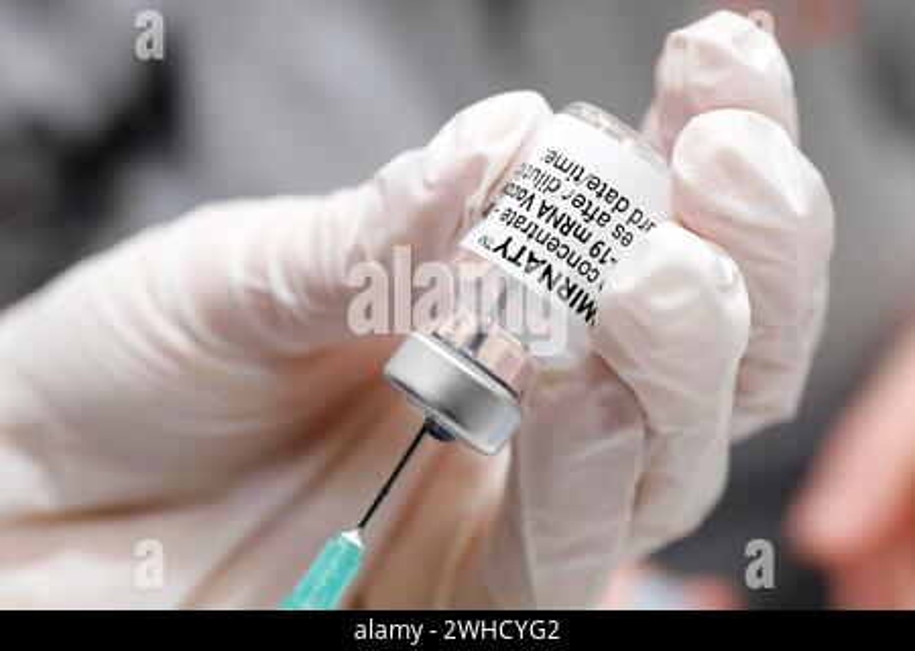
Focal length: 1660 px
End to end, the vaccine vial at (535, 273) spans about 34 millimetres.
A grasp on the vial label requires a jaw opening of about 16 millimetres.
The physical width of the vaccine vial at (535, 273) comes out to 14 millimetres.
